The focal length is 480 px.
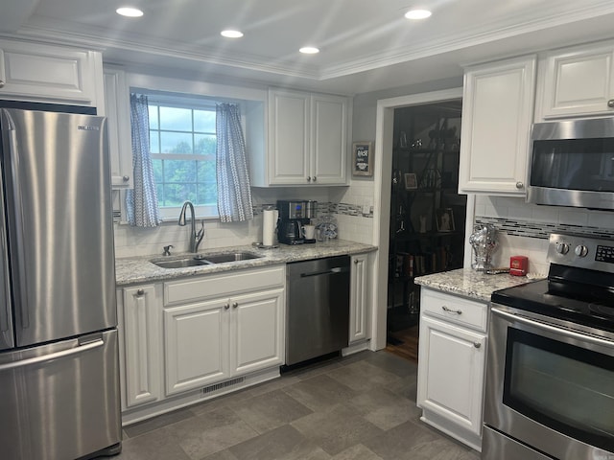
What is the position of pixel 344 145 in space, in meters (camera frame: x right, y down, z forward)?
(0.33, -0.73, 4.13)

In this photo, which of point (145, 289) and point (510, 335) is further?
point (145, 289)

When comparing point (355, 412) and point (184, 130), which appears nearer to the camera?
point (355, 412)

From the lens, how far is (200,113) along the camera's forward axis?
12.1ft

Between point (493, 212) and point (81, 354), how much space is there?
8.47ft

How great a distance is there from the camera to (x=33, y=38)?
7.84ft

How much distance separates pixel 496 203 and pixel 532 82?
83cm

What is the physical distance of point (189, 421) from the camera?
2947 millimetres

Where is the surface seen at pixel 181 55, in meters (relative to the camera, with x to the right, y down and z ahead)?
(-0.75, -1.04, 2.84)

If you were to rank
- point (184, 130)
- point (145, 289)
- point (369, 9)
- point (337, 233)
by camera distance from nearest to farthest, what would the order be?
point (369, 9) → point (145, 289) → point (184, 130) → point (337, 233)

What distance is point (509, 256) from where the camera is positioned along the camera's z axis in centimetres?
306

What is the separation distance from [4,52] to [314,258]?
2246mm

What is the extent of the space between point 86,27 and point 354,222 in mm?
2516

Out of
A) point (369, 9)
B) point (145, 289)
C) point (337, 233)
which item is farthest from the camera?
point (337, 233)

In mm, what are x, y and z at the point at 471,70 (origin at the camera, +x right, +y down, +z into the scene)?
(978, -949, 2838)

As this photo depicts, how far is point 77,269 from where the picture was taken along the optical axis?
7.67 ft

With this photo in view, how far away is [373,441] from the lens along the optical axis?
2.75 m

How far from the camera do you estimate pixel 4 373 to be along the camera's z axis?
2.21 metres

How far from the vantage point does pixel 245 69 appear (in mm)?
3150

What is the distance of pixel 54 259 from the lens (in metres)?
2.27

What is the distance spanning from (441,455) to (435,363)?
49 cm

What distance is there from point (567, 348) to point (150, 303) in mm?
2218

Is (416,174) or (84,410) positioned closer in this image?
(84,410)
